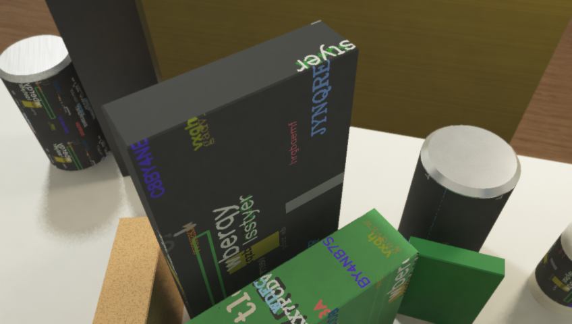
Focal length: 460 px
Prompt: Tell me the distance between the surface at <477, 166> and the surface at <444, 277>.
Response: around 7.8 cm

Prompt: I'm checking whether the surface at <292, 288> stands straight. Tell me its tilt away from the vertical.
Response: around 90°

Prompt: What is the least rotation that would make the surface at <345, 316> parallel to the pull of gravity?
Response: around 0°

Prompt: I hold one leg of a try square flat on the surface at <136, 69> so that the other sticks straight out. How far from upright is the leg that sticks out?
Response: around 90°

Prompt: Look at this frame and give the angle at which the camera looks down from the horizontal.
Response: around 48°

